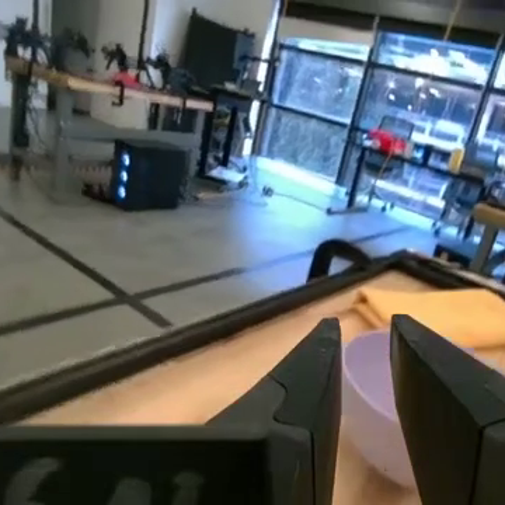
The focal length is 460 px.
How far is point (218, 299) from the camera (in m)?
2.293
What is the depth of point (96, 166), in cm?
327.8
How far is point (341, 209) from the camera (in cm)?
482.8
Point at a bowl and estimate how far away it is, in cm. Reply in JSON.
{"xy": [375, 435], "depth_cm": 30.6}
